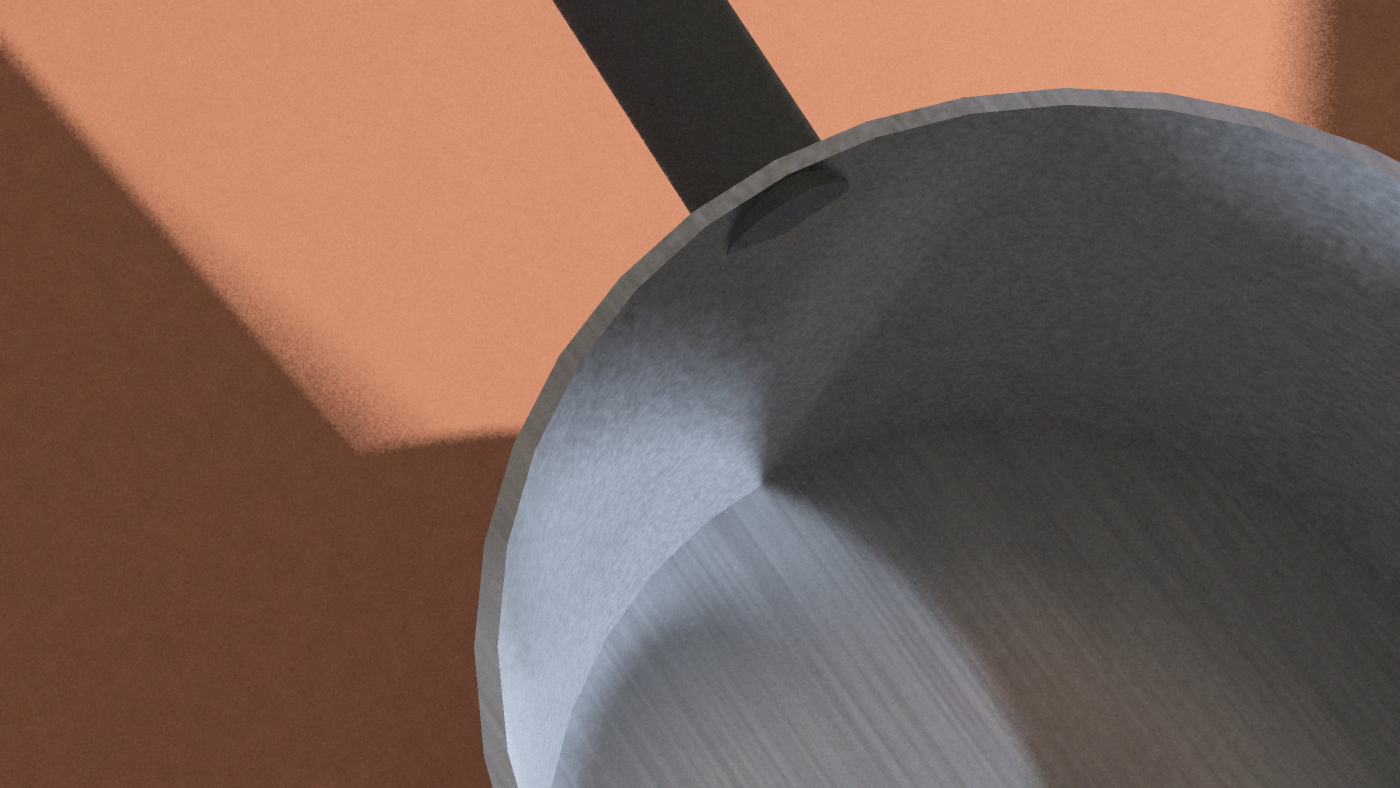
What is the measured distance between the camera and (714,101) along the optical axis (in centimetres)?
35.8

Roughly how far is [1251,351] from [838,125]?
0.339 ft

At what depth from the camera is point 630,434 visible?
375 millimetres

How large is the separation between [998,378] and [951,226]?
0.050 metres

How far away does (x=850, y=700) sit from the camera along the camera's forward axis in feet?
1.357

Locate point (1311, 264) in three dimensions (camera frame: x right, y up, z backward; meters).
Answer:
(0.093, 0.020, -0.381)

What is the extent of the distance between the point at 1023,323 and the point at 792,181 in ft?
0.237

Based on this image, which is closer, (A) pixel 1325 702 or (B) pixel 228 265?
(A) pixel 1325 702

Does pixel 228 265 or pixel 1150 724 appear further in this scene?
pixel 228 265

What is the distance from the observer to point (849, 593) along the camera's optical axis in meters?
0.423

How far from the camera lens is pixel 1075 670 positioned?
16.41 inches

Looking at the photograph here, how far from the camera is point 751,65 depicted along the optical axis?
0.362 meters

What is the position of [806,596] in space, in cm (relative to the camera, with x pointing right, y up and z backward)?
(1.8, -3.4, -42.2)

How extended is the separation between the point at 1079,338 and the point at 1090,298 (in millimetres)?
12

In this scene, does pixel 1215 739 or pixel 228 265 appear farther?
pixel 228 265

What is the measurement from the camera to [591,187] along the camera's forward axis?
1.530 feet

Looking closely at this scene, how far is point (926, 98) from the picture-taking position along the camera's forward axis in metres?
0.477

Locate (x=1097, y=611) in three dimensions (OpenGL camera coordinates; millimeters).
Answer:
(67, -37, -422)

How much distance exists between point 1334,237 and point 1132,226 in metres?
0.031

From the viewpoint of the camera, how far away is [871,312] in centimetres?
40.0

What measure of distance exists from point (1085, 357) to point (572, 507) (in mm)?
103
